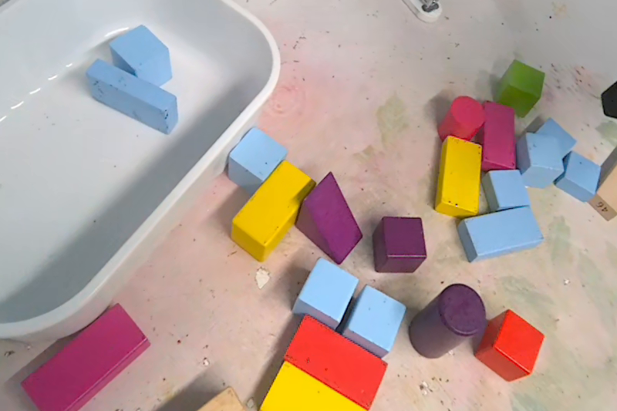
Input: Would the gripper, opening to 0.058 m, be too small for the pink brick near column 109, row 345?
(A) Yes
(B) No
Output: (B) No
Input: Considering only horizontal position, should the pink brick near column 109, row 345 be moved right or left to be centred in the frame?
(A) left
(B) right
Output: (B) right
